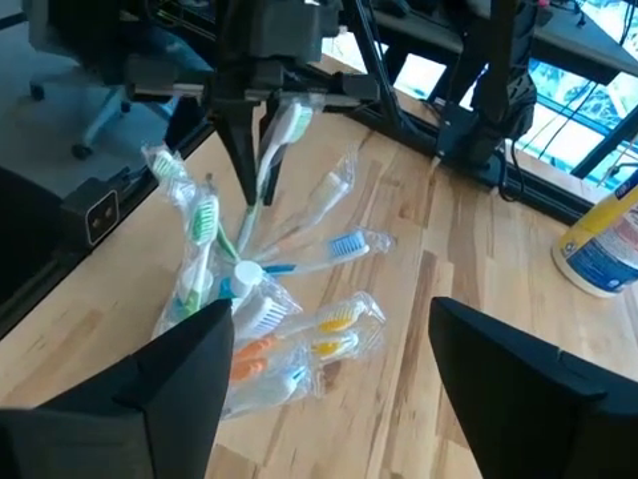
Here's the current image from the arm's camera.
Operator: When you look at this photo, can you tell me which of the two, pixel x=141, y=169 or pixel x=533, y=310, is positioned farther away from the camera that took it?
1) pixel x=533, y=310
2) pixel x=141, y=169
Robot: 1
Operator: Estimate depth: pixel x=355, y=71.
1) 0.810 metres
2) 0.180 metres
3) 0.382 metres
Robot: 1
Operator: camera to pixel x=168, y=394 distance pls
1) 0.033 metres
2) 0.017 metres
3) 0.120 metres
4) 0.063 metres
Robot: 4
